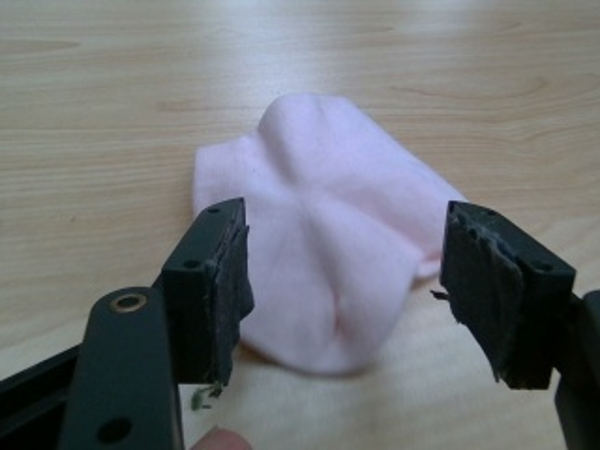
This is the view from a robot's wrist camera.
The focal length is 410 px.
[request] Of the surface at x=495, y=319 and the surface at x=432, y=321, which is a longer way from the camera?
(A) the surface at x=495, y=319 (B) the surface at x=432, y=321
[reply] B
[request] Which sits further from the lens, the surface at x=389, y=248 or the surface at x=443, y=284?
(A) the surface at x=389, y=248 (B) the surface at x=443, y=284
[reply] A
[request] How far away does the crumpled sock at x=330, y=254 sit from the point where this was shot?
(A) 20.8cm (B) 34.9cm (C) 12.3cm (D) 7.3cm
[reply] C
[request] Looking at this photo, would you say the surface at x=240, y=229 is nearer to the camera than the surface at x=62, y=87?
(A) No (B) Yes
[reply] B
[request] camera to the surface at x=233, y=381 distance pls
(A) 21.9cm (B) 11.7cm (C) 3.4cm (D) 6.3cm
[reply] B
